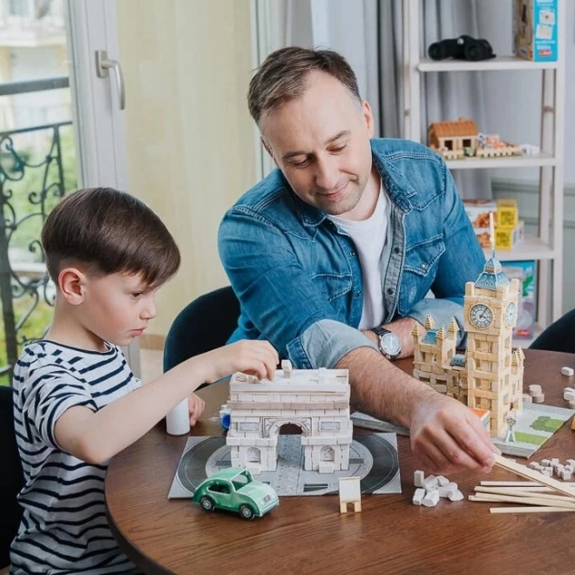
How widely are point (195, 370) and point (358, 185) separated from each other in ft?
1.95

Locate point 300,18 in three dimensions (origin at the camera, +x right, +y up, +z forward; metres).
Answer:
(0.04, 0.93, 3.29)

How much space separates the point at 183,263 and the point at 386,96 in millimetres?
959

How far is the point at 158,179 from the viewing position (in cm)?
336

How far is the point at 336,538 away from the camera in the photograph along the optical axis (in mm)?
1175

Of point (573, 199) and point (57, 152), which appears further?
point (573, 199)

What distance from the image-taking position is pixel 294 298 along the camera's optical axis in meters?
1.71

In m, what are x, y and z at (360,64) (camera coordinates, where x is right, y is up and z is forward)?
(0.25, 0.76, 3.24)

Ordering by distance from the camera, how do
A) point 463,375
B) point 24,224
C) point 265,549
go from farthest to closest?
point 24,224 → point 463,375 → point 265,549

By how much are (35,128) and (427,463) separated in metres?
1.91

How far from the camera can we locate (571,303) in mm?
3582

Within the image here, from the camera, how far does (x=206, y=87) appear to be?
11.2ft

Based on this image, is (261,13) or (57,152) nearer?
(57,152)

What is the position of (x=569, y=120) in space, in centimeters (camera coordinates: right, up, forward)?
(100, 59, 340)

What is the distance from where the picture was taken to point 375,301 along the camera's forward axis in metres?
1.93

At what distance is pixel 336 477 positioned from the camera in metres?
1.32

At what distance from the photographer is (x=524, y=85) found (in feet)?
11.4

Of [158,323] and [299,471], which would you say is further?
[158,323]

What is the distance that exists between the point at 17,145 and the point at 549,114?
5.80 feet

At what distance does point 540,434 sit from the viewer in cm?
143

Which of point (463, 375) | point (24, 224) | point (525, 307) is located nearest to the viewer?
point (463, 375)

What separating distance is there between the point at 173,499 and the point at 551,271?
246cm

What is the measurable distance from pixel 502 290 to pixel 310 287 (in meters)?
0.46
